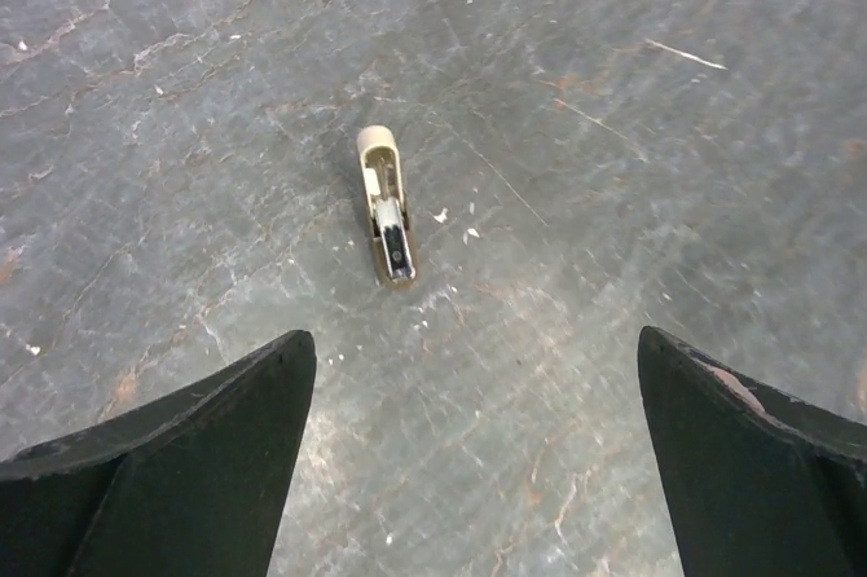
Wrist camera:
**What distance along the pointing axis separates the jaws from the stapler?**
Only counting the approach direction, the stapler is forward of the fingertip plane by 182 mm.

**What's the horizontal offset of the stapler from the tool tip in this view?**
The left/right gap between the gripper fingers and the stapler measures 58 mm to the left.

